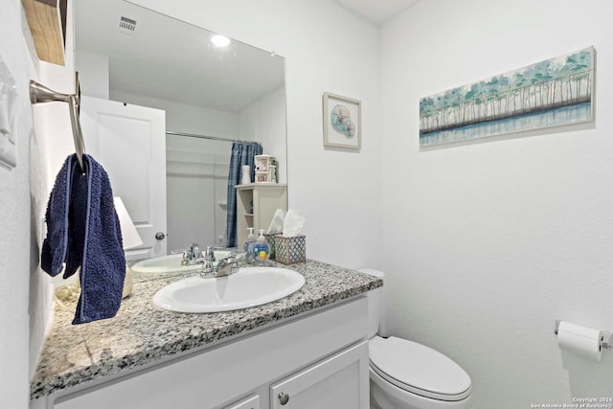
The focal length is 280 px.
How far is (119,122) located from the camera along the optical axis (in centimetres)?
104

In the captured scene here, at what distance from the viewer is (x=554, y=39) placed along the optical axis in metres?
1.21

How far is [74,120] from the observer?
20.8 inches

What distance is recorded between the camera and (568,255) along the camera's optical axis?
1188 millimetres

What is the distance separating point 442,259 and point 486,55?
3.67ft

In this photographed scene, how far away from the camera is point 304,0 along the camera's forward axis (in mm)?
1544

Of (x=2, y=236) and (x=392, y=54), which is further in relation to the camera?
(x=392, y=54)

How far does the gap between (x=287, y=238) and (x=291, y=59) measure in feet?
3.18

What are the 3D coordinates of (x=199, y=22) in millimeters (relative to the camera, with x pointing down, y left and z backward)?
(-815, 478, -1232)

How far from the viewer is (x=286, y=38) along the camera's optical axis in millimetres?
1485

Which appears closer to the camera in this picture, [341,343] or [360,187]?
[341,343]

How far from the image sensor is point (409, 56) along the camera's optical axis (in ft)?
5.78

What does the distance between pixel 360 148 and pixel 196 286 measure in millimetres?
1291

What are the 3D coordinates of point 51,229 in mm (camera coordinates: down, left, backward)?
(47, 485, -522)

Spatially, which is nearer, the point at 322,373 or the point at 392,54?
the point at 322,373

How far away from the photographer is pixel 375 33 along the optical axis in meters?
1.90

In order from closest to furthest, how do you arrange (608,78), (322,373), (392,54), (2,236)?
(2,236) → (322,373) → (608,78) → (392,54)

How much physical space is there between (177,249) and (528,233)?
1.60 m

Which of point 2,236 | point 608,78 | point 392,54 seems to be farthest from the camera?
point 392,54

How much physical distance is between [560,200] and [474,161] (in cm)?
40

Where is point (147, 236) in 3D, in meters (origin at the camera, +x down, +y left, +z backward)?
(0.13, 0.64, -1.10)

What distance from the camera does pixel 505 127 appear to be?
4.43ft

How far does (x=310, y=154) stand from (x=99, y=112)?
38.3 inches
